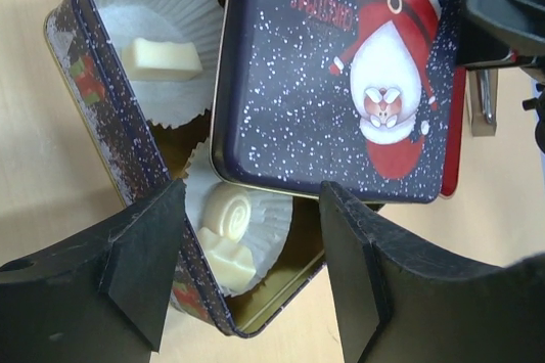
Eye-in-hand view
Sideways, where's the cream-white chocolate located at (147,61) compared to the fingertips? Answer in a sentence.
Measured sideways from the fingers, the position of the cream-white chocolate located at (147,61) is 4.9 centimeters to the left.

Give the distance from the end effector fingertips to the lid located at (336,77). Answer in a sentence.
The gap between the jaw tips and the lid located at (336,77) is about 8.8 centimeters.

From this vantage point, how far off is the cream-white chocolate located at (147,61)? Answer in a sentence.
From the viewpoint of this photo, the cream-white chocolate located at (147,61) is 18.4 centimeters away.

